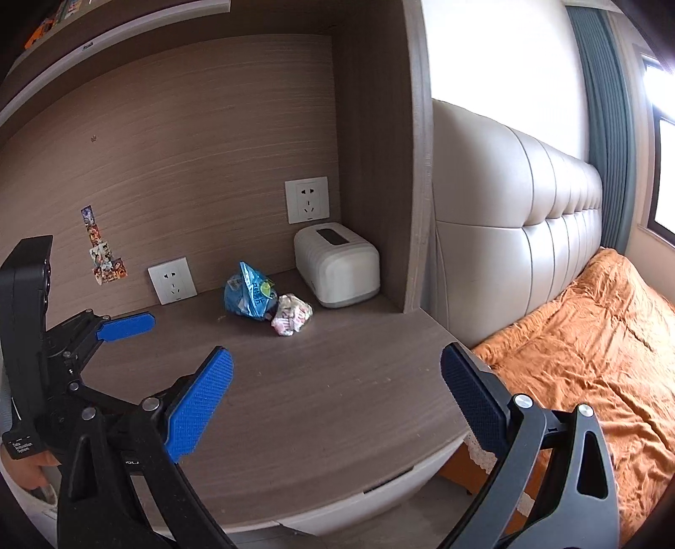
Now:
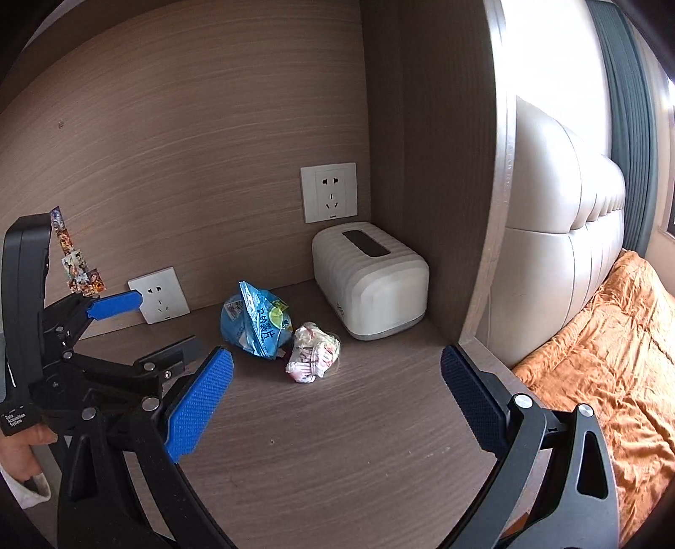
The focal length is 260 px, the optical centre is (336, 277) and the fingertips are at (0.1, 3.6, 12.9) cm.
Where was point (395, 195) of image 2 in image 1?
[356, 201]
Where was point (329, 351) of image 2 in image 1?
[302, 310]
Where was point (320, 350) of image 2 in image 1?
[296, 309]
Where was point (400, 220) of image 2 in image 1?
[359, 219]
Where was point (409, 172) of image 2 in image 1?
[364, 183]
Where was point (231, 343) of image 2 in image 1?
[232, 311]
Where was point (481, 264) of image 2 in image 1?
[412, 246]
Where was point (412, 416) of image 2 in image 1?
[363, 356]
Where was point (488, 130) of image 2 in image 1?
[410, 141]
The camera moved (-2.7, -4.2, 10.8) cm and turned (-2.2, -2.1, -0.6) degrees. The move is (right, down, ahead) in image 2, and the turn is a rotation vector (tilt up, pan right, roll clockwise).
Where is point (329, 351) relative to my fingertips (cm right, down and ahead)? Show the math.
Match in image 1: (302, 310)
Lens distortion: small
With the camera's turn undone = (302, 310) rotated by (2.2, 2.1, 0.6) degrees = (311, 299)
Disparity in y = 299 - 351 = -52 px
Pixels from centre = 299 - 277 = 22 px
Depth = (focal length × move down - pixels from centre × move ahead) / disparity = (260 × (-4.2) - 22 × 10.8) / (-52) = (-1092 - 237.6) / (-52) = -1329.6 / (-52) = 25.6 cm
Right of the camera = (x - centre x) × depth / focal length = (329 - 336) × 25.6 / 260 = -0.7 cm
Down from the camera = (y - centre y) × depth / focal length = (351 - 277) × 25.6 / 260 = 7.3 cm
From the fingertips = (right, down, depth) - fingertips = (-0.7, 7.3, 25.6) - (0.1, 3.6, 12.9) = (-0.8, 3.7, 12.7) cm
Between the fingers? no
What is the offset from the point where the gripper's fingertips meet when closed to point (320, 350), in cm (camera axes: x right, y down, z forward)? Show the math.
Match in image 1: (296, 309)
Lens distortion: small
With the camera's turn undone = (296, 309) rotated by (2.2, 2.1, 0.6) degrees = (306, 298)
Disparity in y = 298 - 350 = -52 px
Pixels from centre = 298 - 277 = 21 px
Depth = (focal length × move down - pixels from centre × move ahead) / disparity = (260 × (-4.2) - 21 × 10.8) / (-52) = (-1092 - 226.8) / (-52) = -1318.8 / (-52) = 25.4 cm
Right of the camera ≈ -1.6 cm
Down from the camera ≈ 7.3 cm
From the fingertips = (right, down, depth) - fingertips = (-1.6, 7.3, 25.4) - (0.1, 3.6, 12.9) = (-1.7, 3.7, 12.5) cm
Between the fingers? no
